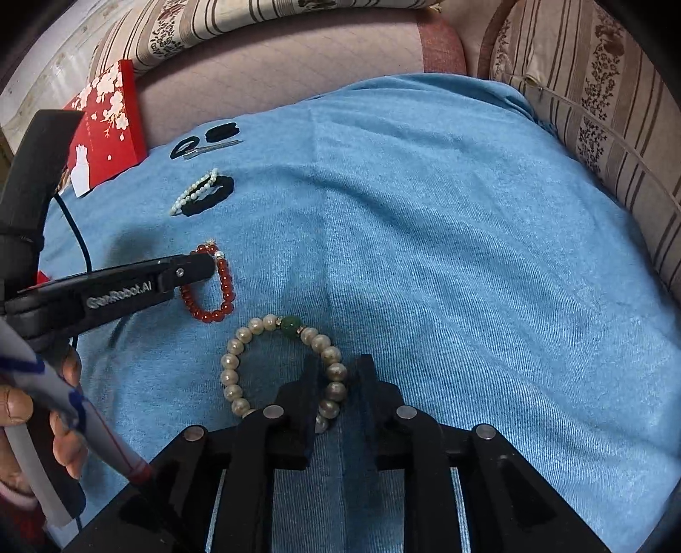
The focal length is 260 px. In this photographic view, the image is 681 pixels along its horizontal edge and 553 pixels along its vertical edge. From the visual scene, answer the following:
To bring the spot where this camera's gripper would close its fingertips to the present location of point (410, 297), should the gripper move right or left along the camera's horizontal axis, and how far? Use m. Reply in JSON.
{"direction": "right", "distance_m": 0.038}

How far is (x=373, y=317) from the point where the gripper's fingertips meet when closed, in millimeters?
31

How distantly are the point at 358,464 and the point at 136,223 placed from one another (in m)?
0.299

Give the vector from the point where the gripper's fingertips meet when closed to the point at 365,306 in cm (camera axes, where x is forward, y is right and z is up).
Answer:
(0.8, 1.4, 3.0)

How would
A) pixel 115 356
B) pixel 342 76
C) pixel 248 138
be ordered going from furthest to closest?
pixel 342 76, pixel 248 138, pixel 115 356

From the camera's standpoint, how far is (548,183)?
164 mm

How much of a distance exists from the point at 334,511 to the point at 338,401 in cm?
5.5

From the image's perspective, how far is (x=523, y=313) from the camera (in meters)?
0.121

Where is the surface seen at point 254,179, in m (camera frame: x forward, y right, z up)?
(0.214, -0.075, 0.104)

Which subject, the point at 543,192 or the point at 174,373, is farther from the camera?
the point at 543,192

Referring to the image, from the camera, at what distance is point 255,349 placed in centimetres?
13.6

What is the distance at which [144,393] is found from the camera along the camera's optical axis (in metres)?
0.128

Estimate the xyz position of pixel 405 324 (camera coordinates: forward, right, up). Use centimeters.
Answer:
(13.0, 3.5, -1.6)

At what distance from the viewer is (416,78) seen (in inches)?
12.60

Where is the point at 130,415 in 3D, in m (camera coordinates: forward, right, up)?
(0.119, -0.138, -0.082)

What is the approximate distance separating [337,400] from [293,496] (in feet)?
0.174

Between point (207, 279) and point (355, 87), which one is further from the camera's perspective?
point (355, 87)

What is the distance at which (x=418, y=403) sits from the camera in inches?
4.28

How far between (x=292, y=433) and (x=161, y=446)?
0.109m

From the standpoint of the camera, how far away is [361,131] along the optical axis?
236 mm

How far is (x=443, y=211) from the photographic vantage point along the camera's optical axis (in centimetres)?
15.4

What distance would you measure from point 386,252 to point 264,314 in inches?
3.18

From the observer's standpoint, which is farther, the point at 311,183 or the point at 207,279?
the point at 311,183

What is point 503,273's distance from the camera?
0.133m

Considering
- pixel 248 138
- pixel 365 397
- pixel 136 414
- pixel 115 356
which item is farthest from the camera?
pixel 248 138

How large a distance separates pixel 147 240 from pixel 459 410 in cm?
27.7

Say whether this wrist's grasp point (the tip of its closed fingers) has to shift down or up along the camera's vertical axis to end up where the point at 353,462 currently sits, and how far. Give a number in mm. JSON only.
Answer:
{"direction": "down", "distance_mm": 39}
